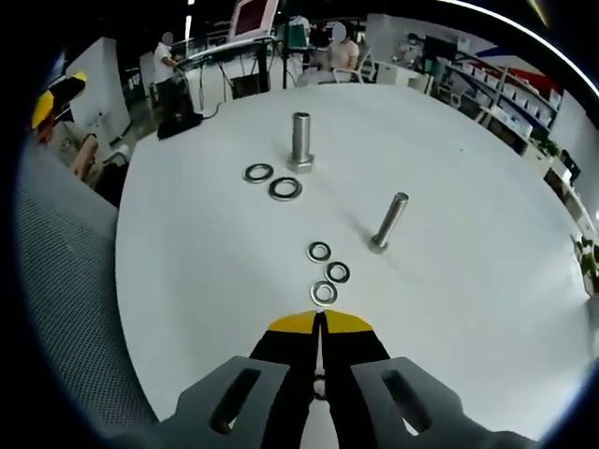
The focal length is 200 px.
**Which one's further back, point <227, 94> or the washers at pixel <324, 293>?
A. point <227, 94> B. the washers at pixel <324, 293>**
A

**Looking at this photo, what's the depth of the slim threaded stud at pixel <389, 223>?
A. 0.07 meters B. 0.14 meters**
B

**What distance separates the white round table at pixel <468, 310> from the camera?
A. 0.12 meters B. 0.18 meters C. 0.26 meters D. 0.37 meters**
A

